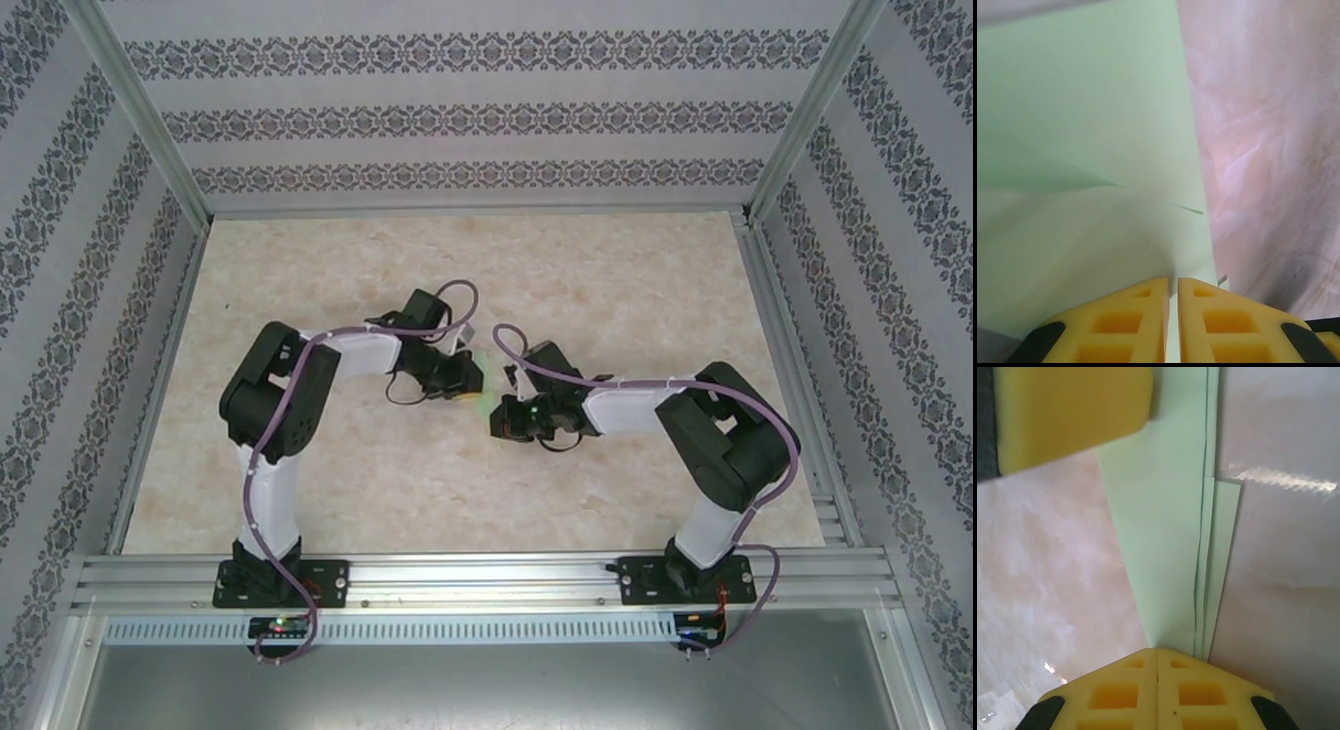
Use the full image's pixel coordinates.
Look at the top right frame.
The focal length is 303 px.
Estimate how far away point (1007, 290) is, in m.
0.061
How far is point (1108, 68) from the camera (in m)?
0.062
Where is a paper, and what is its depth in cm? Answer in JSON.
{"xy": [1060, 148], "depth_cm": 6.0}
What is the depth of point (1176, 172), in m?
0.084
